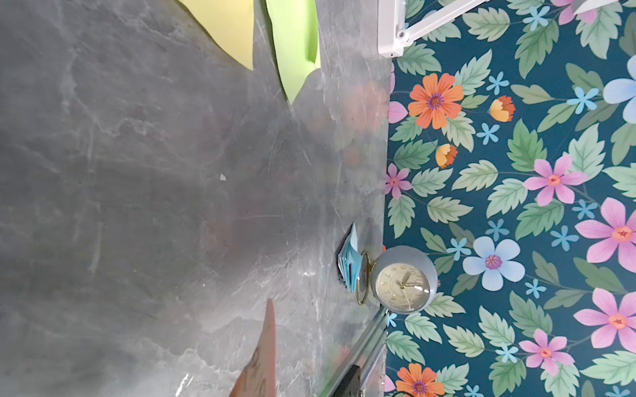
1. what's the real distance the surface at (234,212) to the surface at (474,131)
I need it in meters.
About 0.53m, straight-line.
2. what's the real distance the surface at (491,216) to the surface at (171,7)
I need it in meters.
About 0.59m, straight-line.
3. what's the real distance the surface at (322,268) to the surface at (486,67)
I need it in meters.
About 0.45m, straight-line.
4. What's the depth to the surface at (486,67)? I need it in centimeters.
Somewhere near 61cm.
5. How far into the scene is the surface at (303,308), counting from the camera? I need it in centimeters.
The camera is 32cm from the surface at (303,308).
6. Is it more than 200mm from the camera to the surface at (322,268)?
yes
